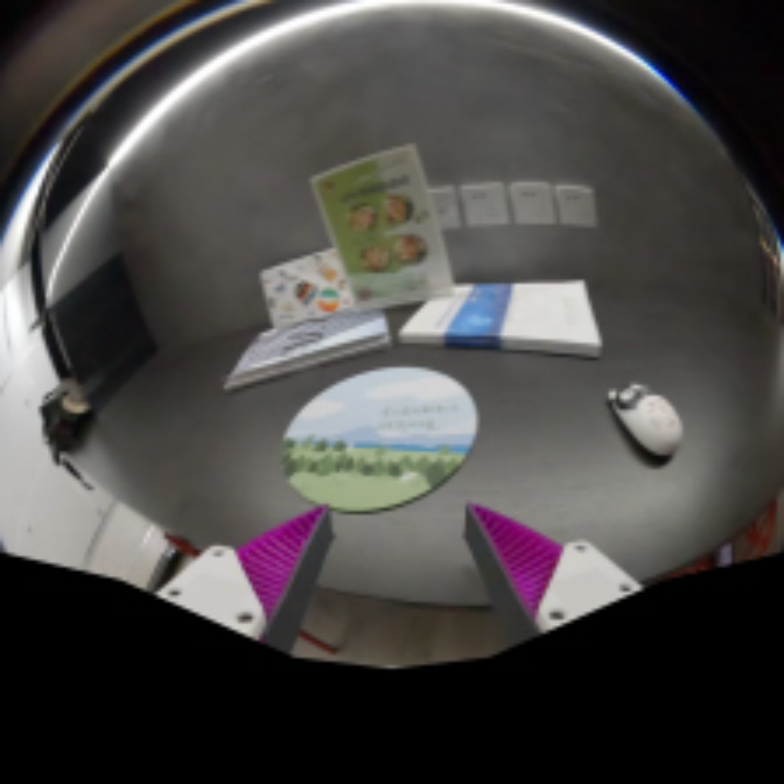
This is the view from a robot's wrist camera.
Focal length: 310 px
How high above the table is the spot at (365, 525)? around 0.0 in
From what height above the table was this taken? around 8.4 in
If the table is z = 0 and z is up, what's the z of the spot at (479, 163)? around 11.3 in
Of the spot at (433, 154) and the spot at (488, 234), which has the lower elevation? the spot at (488, 234)
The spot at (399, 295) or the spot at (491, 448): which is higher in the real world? the spot at (399, 295)
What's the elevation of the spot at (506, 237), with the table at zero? around 4.7 in
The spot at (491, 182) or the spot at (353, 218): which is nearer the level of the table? the spot at (353, 218)
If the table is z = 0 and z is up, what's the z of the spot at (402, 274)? around 3.1 in
